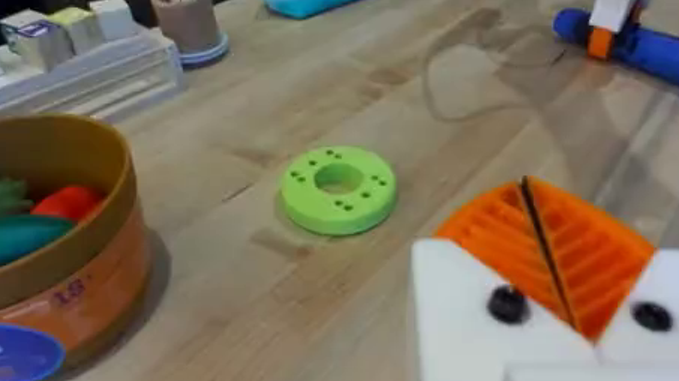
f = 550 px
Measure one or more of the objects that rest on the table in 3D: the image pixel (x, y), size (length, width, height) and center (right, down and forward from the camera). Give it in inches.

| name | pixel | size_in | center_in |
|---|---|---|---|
| green plastic disc | [338, 191] | [3.3, 3.1, 0.8] | [0.0, 0.1, 16.6] |

